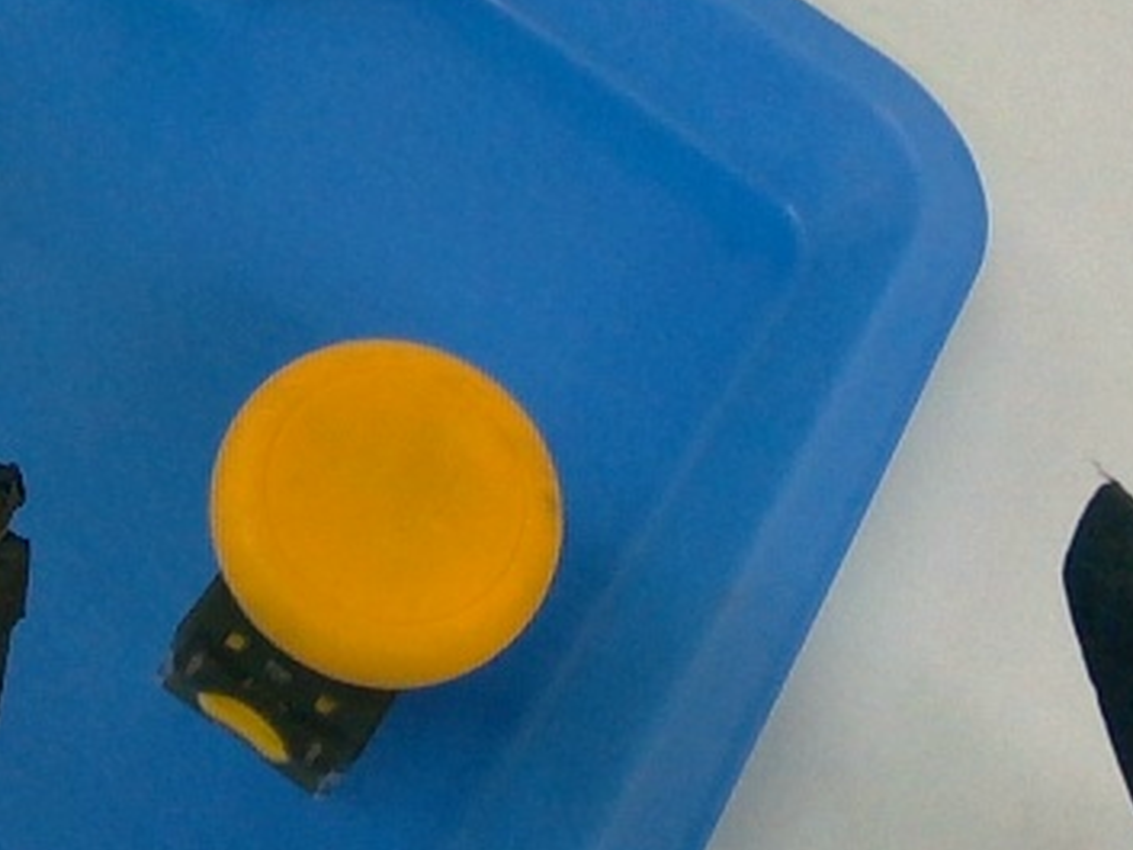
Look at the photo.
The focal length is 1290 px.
Q1. Give me the range from the camera to the yellow button.
A1. Roughly 5.3 inches.

Q2. How much is the width of the yellow button?
A2. Roughly 1.5 inches.

